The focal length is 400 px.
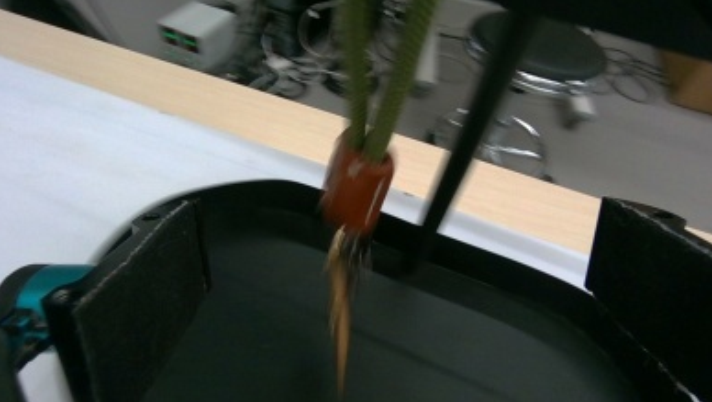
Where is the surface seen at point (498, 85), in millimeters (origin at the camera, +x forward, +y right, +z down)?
(139, 50, -40)

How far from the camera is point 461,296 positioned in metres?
0.235

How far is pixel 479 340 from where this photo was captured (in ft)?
0.722

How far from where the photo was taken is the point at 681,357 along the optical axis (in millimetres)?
74

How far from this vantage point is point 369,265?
0.791ft

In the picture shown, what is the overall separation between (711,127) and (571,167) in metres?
0.791

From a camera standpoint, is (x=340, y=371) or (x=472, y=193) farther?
(x=472, y=193)

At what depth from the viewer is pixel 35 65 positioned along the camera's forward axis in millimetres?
354

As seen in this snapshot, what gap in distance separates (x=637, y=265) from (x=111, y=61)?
0.433m

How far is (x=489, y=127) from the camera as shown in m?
0.155

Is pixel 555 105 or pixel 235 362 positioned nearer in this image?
pixel 235 362

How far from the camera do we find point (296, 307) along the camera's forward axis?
220mm

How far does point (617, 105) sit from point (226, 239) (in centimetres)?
190.9

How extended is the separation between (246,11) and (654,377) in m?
1.669

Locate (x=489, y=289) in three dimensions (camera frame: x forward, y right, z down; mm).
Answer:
(237, 79, 52)

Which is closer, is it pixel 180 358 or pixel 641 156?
pixel 180 358

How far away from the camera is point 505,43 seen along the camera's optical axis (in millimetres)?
127

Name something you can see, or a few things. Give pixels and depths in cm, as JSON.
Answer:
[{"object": "black tray", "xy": [241, 364], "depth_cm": 19.7}]
